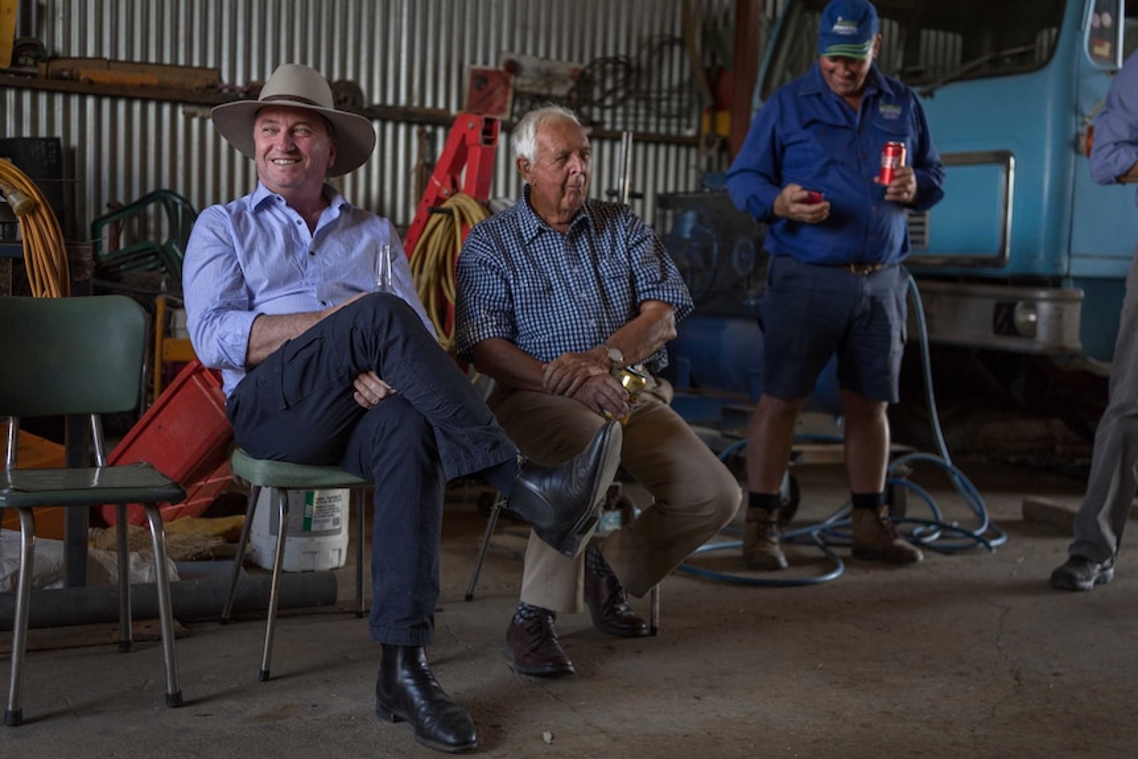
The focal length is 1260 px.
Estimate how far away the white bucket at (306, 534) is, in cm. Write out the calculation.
Endpoints: (250, 529), (349, 529)
Actual span: about 28.1 cm
Span in the image = 349 - 250 = 99 px
Distance from the camera = focal length * actual span / span in the image = 1260 * 28.1 / 99 = 357.6 cm
